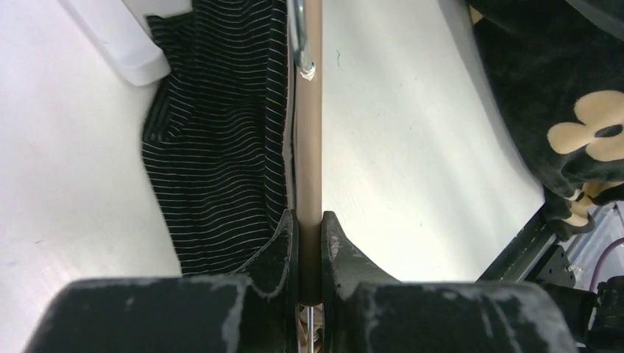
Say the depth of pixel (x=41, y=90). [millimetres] About 208 mm
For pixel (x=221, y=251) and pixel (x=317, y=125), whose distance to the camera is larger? Pixel (x=221, y=251)
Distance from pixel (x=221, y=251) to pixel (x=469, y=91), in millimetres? About 362 mm
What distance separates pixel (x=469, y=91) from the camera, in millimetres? About 412 mm
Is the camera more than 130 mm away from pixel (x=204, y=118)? Yes
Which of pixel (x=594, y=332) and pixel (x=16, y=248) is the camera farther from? Pixel (x=594, y=332)
